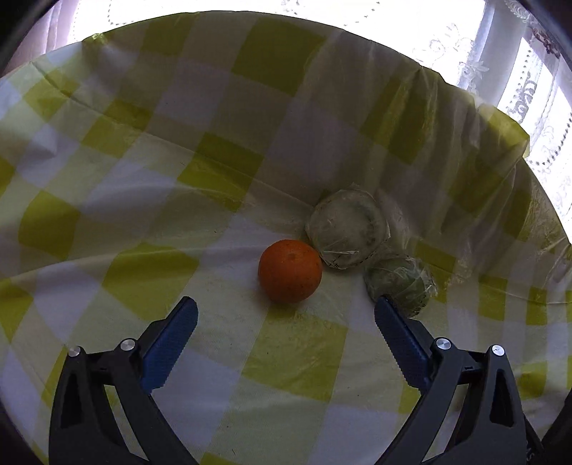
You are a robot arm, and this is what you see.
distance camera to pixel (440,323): 160 millimeters
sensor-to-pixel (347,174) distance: 172 millimeters
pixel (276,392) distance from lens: 105 millimeters
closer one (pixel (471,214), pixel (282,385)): pixel (282,385)
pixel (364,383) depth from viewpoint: 117 millimeters
